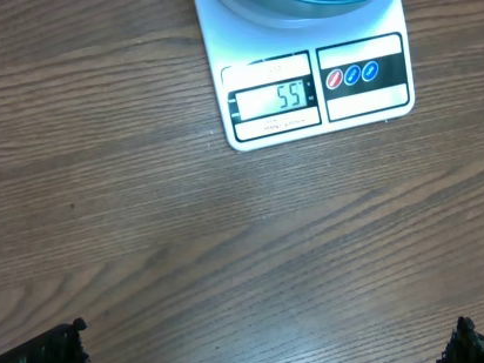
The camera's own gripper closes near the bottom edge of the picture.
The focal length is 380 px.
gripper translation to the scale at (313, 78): 3.2 centimeters right, then 3.6 centimeters up, then 23.5 centimeters forward
